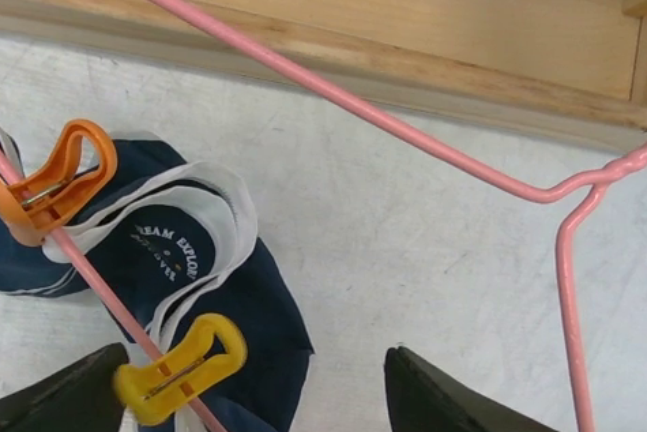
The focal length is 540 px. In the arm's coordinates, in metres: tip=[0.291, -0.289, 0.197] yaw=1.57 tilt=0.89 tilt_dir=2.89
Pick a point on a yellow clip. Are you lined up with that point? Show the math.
Yellow clip: pixel (160, 387)
Spot straight below the gripper: (186, 313)
Error right in the picture ≈ -0.027 m
Error up in the picture ≈ -0.008 m
Picture right, in the arm's axes = (cos(yaw), sin(yaw)) = (cos(1.57), sin(1.57)) = (0.001, 1.000)
Picture up, in the arm's axes = (-sin(yaw), cos(yaw)) = (-1.000, 0.001)
Move = error right * picture right + error up * picture up = -0.027 * (0.001, 1.000) + (-0.008) * (-1.000, 0.001) = (0.008, -0.027) m
Goal = tip + move = (0.291, -0.289) + (0.008, -0.027) = (0.299, -0.316) m
Distance to move = sqrt(0.008^2 + (-0.027)^2) = 0.028 m
Lined up (within 0.02 m)? 0.028 >= 0.02, so no
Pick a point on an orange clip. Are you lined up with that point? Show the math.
Orange clip: pixel (48, 199)
Spot straight below the gripper: (186, 313)
Error right in the picture ≈ -0.055 m
Error up in the picture ≈ 0.042 m
Picture right, in the arm's axes = (cos(yaw), sin(yaw)) = (cos(1.57), sin(1.57)) = (0.001, 1.000)
Picture up, in the arm's axes = (-sin(yaw), cos(yaw)) = (-1.000, 0.001)
Move = error right * picture right + error up * picture up = -0.055 * (0.001, 1.000) + 0.042 * (-1.000, 0.001) = (-0.042, -0.055) m
Goal = tip + move = (0.291, -0.289) + (-0.042, -0.055) = (0.249, -0.344) m
Distance to move = sqrt((-0.042)^2 + (-0.055)^2) = 0.069 m
Lined up (within 0.02 m)? 0.069 >= 0.02, so no
